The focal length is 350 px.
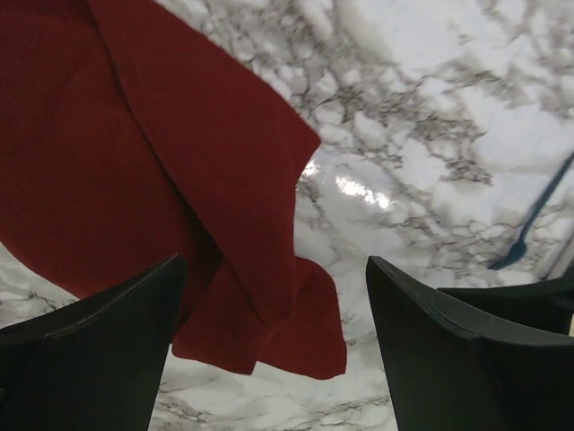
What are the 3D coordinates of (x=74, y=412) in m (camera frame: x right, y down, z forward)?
(-0.047, 0.042, 0.076)

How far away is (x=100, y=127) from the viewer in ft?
0.656

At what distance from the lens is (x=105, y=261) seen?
208 mm

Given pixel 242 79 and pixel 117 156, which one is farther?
pixel 242 79

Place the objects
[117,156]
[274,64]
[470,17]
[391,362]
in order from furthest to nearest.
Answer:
[470,17] > [274,64] > [117,156] > [391,362]

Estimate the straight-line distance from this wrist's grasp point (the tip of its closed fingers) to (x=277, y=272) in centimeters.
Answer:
3.6

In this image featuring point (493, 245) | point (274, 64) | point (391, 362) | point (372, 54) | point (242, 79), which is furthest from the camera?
point (493, 245)

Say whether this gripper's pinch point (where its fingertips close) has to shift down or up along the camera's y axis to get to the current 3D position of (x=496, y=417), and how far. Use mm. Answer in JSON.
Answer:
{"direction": "down", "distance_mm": 17}

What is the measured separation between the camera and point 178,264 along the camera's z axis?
148 mm

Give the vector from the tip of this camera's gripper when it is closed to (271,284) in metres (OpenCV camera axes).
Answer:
(-0.003, 0.014, 0.032)

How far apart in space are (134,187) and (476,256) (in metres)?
0.360

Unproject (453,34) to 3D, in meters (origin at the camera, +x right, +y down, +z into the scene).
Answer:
(0.151, -0.170, 0.319)

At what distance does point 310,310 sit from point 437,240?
0.517 feet

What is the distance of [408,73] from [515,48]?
0.133 m

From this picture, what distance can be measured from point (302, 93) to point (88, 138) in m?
0.160

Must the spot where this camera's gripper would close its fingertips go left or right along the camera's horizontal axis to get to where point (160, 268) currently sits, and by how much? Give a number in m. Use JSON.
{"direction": "left", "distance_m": 0.040}

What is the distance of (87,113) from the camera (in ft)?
0.658

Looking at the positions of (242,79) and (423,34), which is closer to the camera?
(242,79)

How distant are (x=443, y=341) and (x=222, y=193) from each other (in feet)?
0.463

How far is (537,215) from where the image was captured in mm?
413

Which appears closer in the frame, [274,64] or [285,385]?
[274,64]

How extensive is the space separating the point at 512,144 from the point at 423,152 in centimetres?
12.0

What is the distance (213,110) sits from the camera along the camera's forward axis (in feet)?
0.697

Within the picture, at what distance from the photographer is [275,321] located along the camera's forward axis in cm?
18.3

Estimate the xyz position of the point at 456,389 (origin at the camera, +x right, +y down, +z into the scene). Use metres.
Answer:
(0.035, 0.035, 0.073)

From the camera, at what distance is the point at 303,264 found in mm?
276

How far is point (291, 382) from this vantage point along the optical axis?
0.338m
